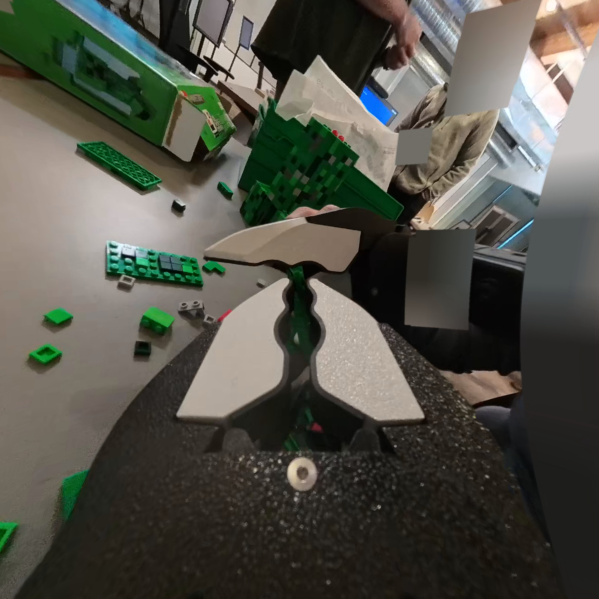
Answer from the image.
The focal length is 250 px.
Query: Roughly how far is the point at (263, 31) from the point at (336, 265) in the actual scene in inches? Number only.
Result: 49.0
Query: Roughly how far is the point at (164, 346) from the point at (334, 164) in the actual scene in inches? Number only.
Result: 10.2
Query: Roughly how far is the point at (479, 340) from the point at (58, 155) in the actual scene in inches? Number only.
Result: 18.2
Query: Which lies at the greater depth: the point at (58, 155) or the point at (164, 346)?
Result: point at (58, 155)
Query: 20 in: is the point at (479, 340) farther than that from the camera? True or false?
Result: false
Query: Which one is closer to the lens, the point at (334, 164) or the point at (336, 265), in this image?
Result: point at (336, 265)
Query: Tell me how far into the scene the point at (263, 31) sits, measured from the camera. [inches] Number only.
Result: 36.3
